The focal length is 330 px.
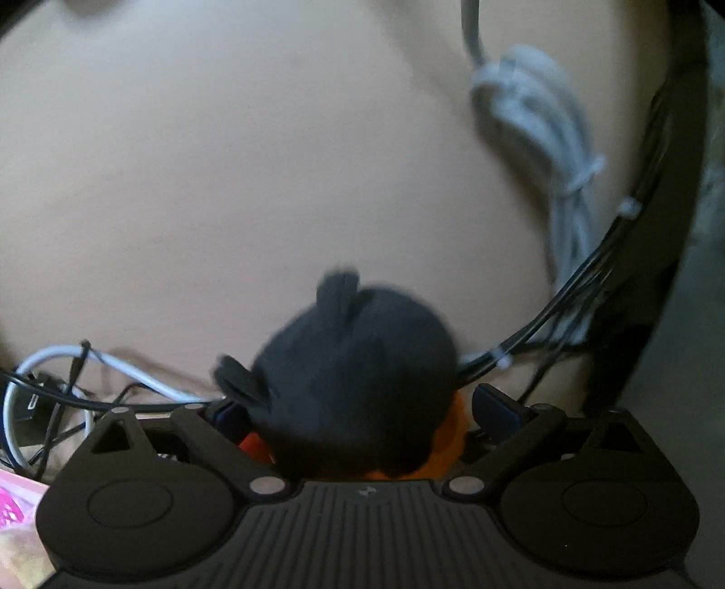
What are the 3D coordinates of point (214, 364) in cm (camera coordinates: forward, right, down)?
(20.2, -9.9, 3.7)

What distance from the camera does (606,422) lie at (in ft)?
0.231

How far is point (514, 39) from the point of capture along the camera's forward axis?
115mm

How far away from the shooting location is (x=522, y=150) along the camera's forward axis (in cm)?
14.4

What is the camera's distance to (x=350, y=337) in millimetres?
94

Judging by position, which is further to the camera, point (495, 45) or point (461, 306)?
point (461, 306)

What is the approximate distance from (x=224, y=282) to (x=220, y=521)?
0.493 ft

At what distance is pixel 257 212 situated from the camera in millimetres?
158

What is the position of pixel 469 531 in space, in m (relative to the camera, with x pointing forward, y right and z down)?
(0.045, 0.017, 0.037)

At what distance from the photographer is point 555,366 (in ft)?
0.658

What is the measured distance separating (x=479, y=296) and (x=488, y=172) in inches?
2.99

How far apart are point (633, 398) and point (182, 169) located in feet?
0.812

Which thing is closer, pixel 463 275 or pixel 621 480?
pixel 621 480

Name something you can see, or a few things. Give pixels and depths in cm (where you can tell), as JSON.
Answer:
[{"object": "black plush toy", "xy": [354, 381], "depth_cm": 9.2}, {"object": "dark case", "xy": [680, 181]}]

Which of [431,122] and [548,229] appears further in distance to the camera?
[548,229]

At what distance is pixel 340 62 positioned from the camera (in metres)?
0.124

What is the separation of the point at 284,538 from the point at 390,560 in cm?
1.7

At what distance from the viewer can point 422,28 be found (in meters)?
0.117
